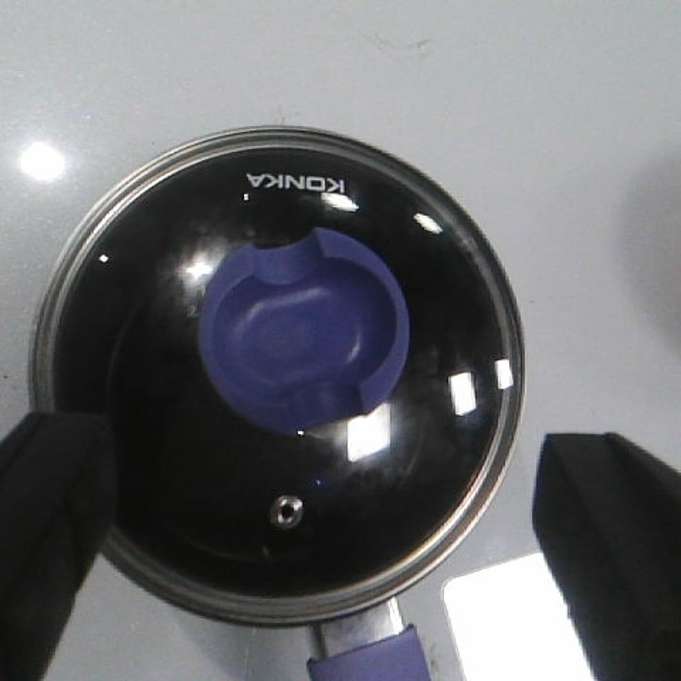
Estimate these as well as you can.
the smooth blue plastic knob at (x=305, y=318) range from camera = 20.3 centimetres
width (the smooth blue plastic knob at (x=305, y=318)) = 6.0 centimetres
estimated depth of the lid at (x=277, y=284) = 20.4 centimetres
